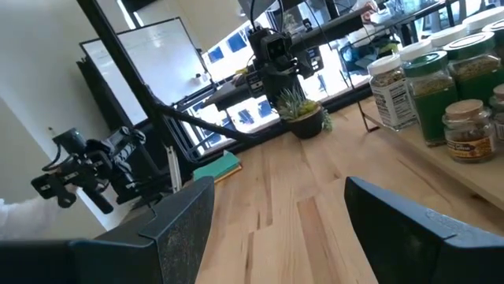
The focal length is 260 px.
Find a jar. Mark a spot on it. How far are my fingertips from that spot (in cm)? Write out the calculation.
Where the fingertips would meet: pixel (281, 186), depth ≈ 10.9 cm
Jar: pixel (469, 130), depth ≈ 25.3 cm
Ahead = object depth - fingertip depth = 25.3 - 10.9 = 14.4 cm
Right of the fingertips ≈ 20.3 cm
Down from the fingertips ≈ -3.1 cm
Total distance = √(ahead² + right² + down²) = √(14.4² + 20.3² + (-3.1)²) = 25.1 cm
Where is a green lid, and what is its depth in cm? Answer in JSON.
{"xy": [431, 62], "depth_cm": 27.7}
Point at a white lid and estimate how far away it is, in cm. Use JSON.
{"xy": [387, 63], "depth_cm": 35.7}
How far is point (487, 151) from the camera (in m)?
0.256
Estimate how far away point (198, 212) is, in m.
0.085
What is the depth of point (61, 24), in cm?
253.1
